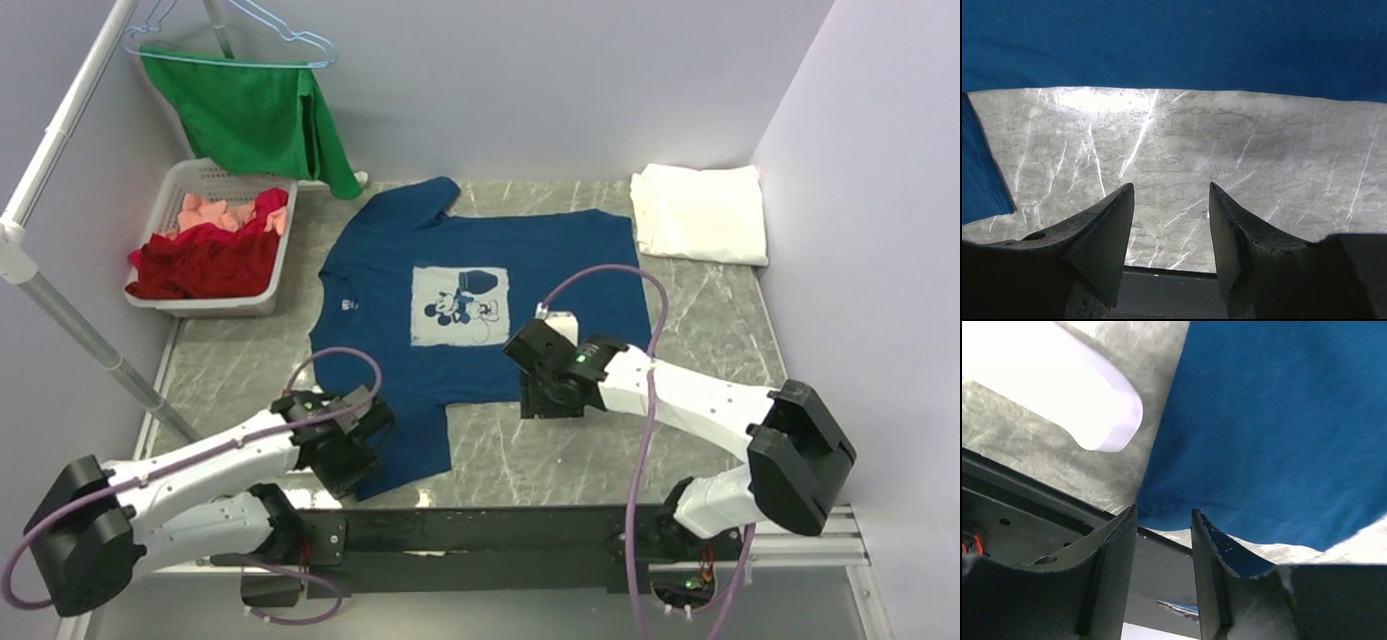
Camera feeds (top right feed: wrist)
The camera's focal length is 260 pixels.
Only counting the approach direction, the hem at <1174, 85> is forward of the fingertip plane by 0.071 m.
